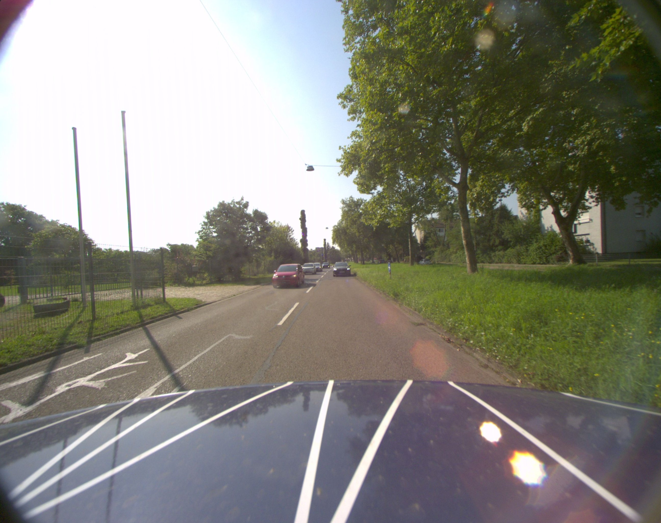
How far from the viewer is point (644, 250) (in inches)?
1042

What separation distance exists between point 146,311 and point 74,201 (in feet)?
17.3

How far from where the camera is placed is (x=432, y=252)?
226 feet

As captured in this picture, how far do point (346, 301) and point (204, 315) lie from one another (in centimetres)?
508

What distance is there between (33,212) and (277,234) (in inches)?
1910

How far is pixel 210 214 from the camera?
22458 millimetres

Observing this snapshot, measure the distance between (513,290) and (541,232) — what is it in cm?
3931

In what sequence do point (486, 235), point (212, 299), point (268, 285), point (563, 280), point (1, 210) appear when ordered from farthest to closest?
1. point (1, 210)
2. point (486, 235)
3. point (268, 285)
4. point (212, 299)
5. point (563, 280)

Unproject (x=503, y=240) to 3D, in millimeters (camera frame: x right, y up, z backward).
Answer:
(26373, 3587, -35646)

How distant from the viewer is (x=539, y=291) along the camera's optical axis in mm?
5856

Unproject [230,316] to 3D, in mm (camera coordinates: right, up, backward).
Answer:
(-3270, -1691, -7507)

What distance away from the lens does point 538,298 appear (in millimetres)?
5034

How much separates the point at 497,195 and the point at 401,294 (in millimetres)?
22537

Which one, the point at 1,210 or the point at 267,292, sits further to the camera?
the point at 1,210

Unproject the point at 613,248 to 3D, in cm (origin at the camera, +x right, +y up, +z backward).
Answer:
(3237, 176, -2662)

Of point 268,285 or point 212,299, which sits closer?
point 212,299

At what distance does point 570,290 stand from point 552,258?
2928cm

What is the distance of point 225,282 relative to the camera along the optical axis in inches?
845

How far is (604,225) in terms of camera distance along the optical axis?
26646mm

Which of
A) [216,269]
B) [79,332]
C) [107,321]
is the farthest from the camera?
[216,269]

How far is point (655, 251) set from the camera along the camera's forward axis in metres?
25.4

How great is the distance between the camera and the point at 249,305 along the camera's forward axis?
30.3ft

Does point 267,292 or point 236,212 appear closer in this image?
point 267,292
